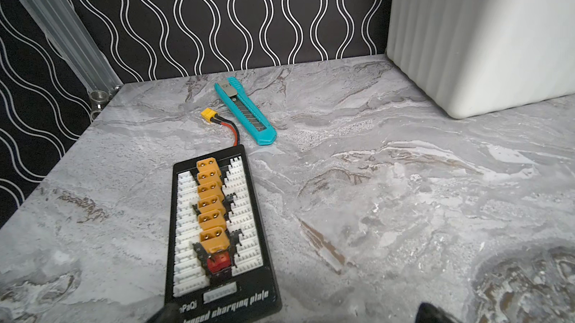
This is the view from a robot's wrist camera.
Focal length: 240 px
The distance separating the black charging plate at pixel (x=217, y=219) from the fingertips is four inches.
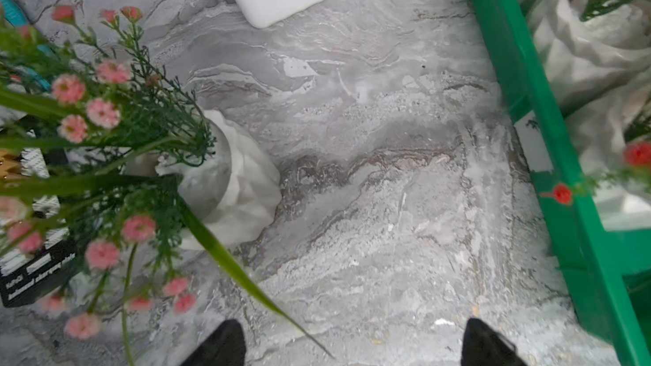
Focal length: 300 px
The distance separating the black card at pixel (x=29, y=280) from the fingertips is eleven inches.
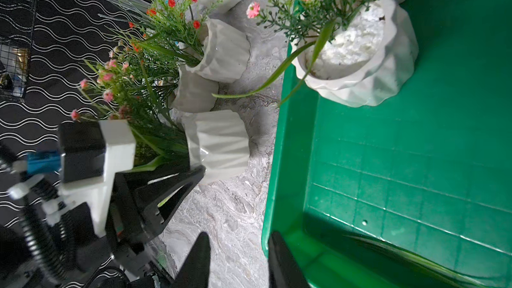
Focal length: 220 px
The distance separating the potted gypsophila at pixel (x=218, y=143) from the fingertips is seven inches.
